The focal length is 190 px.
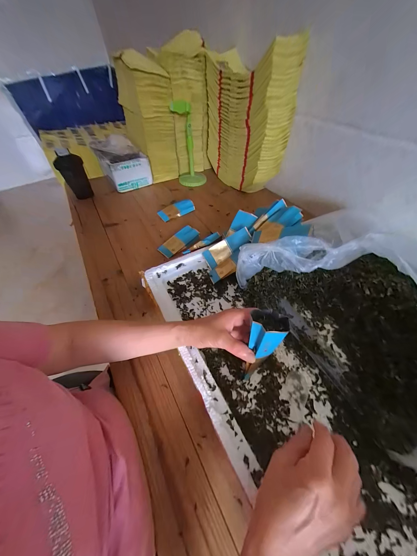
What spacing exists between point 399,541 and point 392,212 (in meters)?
0.593

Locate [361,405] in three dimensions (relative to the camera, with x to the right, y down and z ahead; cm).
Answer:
(23.5, 19.6, 29.9)

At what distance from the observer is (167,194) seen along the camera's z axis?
786 millimetres

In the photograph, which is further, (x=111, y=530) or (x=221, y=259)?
(x=221, y=259)

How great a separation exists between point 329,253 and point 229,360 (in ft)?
0.849

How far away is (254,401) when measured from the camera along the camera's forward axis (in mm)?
315

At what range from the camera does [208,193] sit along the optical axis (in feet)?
2.634

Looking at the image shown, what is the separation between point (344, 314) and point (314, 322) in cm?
6.2

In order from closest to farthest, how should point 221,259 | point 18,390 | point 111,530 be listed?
point 18,390, point 111,530, point 221,259

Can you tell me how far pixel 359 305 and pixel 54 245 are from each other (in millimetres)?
2483

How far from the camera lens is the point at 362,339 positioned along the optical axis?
0.363 m

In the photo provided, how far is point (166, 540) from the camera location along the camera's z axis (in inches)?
9.60

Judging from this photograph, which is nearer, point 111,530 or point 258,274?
point 111,530

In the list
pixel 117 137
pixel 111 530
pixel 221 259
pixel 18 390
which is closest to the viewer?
pixel 18 390

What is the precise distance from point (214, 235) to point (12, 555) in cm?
53.0

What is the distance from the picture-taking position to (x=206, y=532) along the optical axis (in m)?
0.246

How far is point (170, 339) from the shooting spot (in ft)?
1.029

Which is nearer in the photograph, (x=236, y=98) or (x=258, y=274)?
(x=258, y=274)

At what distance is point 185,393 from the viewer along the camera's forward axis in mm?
342

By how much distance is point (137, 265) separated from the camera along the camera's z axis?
557 millimetres

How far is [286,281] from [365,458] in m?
0.302

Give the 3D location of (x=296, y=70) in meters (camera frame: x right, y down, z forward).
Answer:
(0.241, -0.570, 0.533)

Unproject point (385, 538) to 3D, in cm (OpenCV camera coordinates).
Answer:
(20.5, 30.1, 22.5)
